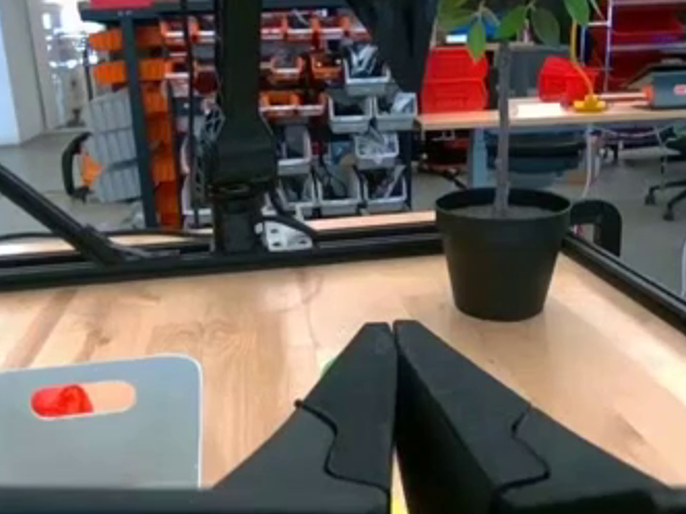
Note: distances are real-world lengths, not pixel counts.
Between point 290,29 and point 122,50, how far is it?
Around 0.74m
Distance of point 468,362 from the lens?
Around 0.09m
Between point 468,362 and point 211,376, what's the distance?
Around 0.45m
